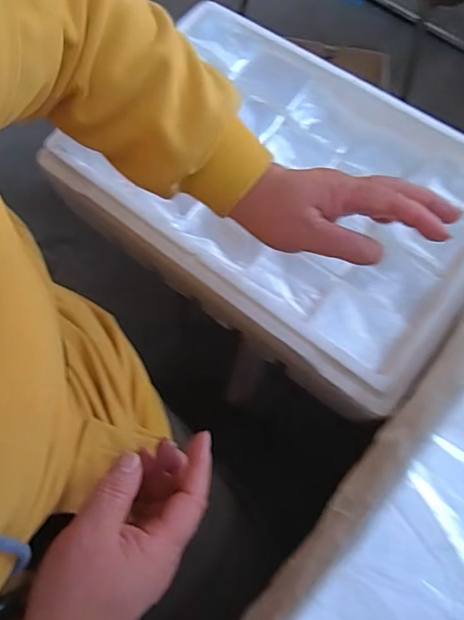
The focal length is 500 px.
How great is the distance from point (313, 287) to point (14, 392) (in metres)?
0.328

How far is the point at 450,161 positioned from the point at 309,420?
1.629 ft

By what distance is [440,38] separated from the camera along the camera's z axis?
1222 mm

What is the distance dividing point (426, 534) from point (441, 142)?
0.398 meters

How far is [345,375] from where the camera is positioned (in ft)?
1.536

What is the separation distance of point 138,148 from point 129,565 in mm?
264

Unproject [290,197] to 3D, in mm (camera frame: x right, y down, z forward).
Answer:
(40, -79, 346)

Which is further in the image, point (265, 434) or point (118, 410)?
point (265, 434)

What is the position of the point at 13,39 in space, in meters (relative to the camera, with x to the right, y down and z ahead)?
(-0.113, -0.139, 0.241)

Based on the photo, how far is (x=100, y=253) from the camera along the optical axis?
40.01 inches

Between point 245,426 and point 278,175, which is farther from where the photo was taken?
point 245,426

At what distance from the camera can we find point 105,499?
29.7 centimetres

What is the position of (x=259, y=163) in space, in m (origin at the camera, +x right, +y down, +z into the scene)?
(0.019, -0.107, 0.359)

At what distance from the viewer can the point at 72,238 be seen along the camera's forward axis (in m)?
1.004

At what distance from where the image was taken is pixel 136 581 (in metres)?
0.282

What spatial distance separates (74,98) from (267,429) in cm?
69.1

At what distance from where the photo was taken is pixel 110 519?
0.292m

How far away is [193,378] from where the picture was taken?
97.0 cm

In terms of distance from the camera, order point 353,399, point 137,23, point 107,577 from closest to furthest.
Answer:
point 107,577 → point 137,23 → point 353,399

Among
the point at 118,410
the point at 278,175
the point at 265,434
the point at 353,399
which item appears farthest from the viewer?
the point at 265,434

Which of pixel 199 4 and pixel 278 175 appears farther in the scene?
pixel 199 4

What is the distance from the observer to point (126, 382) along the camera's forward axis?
1.381 ft

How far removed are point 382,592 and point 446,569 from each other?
0.149 ft
